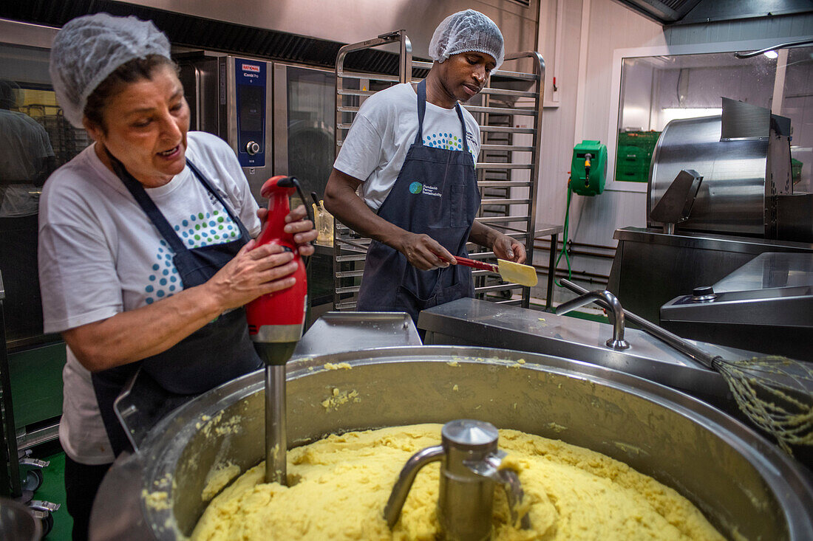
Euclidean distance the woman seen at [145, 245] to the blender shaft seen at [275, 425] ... 50 cm
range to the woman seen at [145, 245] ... 148 cm
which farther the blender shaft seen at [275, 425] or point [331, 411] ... Point [331, 411]
